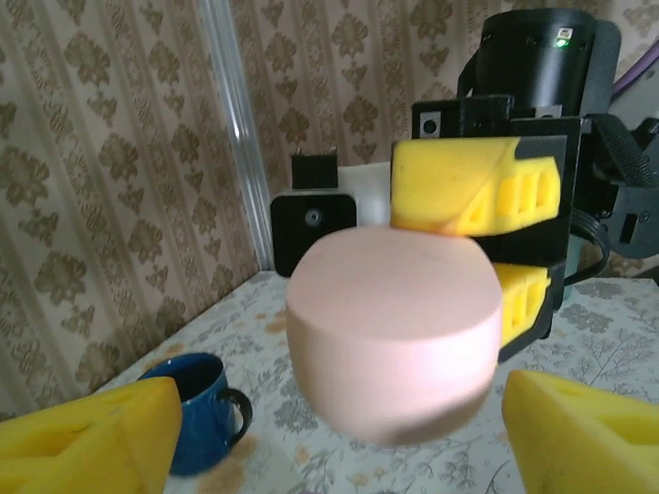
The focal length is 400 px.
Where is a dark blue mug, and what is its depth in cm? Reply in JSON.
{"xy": [209, 434], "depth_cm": 37.4}
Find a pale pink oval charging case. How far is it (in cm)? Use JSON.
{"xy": [394, 309], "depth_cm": 6.6}
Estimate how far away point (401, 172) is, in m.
0.10
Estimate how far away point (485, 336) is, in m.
0.07
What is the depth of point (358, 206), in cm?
19.3
